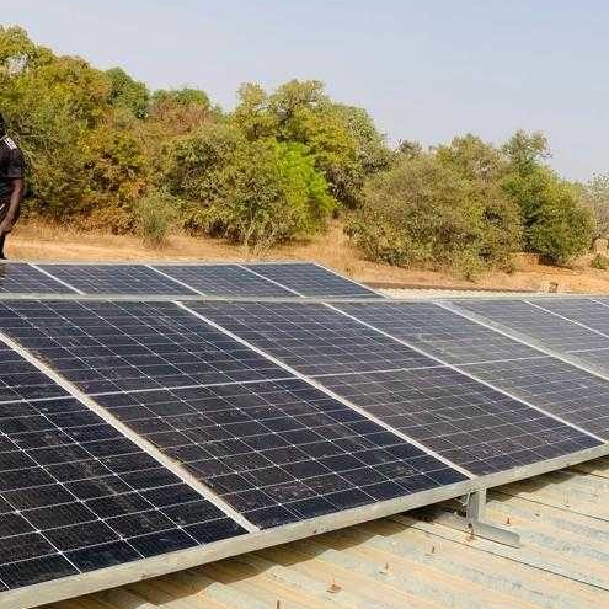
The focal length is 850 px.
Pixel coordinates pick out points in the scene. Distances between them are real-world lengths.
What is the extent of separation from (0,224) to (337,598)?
27.6ft

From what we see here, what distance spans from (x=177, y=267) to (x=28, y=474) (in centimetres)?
966

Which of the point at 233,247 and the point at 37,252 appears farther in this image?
the point at 233,247

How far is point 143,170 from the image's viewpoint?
141 ft

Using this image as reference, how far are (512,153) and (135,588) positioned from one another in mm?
66443

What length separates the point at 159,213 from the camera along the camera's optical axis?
126 ft

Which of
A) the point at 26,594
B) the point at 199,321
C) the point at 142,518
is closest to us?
the point at 26,594

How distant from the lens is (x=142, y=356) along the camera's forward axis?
663 centimetres

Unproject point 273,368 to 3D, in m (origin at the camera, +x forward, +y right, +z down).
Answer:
(7.22, -0.26, 0.54)

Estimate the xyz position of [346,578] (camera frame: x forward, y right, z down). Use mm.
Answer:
(5408, 254, 1694)

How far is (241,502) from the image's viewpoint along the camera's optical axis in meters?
4.91

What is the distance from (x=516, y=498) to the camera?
7337 mm

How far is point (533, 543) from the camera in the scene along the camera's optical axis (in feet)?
21.0

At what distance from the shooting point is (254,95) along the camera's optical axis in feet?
187

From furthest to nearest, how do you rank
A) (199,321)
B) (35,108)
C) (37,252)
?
1. (35,108)
2. (37,252)
3. (199,321)

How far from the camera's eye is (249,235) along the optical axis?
42.4 m

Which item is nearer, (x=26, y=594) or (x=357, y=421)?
(x=26, y=594)

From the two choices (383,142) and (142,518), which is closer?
(142,518)

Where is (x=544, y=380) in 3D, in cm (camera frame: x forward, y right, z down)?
(927, 255, 80)

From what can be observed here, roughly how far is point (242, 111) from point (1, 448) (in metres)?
54.3

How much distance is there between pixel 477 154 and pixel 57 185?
36.9 metres

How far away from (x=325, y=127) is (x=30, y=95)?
75.7 feet

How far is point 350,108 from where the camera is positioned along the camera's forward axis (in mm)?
73859
